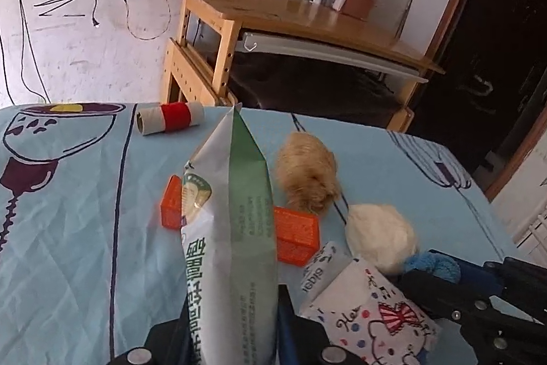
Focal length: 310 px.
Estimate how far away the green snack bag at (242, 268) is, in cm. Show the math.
Actual size ≈ 3.3 cm
Opposite edges: (186, 273), (277, 266)
Apparent size = √((277 − 186)² + (273 − 266)²) = 91 px
Distance from the camera = focal length × actual size ÷ apparent size = 310 × 3.3 ÷ 91 = 11.2 cm
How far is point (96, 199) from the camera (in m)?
0.184
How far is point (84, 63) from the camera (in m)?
1.150
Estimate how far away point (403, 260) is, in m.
0.171
